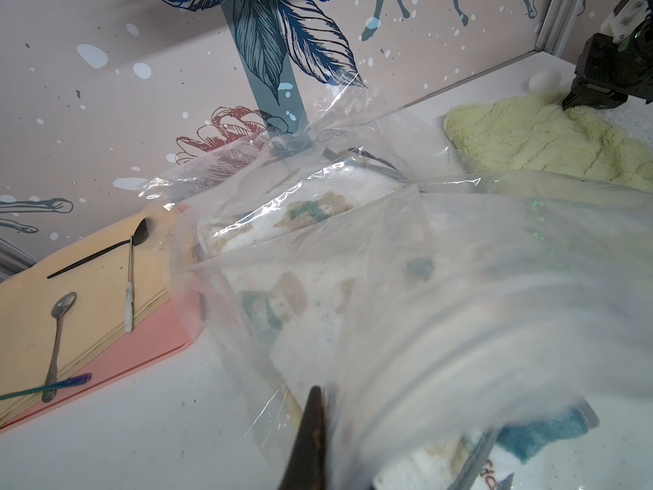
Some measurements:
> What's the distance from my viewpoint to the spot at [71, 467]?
The camera is 310 millimetres from the spot at [71, 467].
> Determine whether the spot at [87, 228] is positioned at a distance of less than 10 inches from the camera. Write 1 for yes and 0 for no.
0
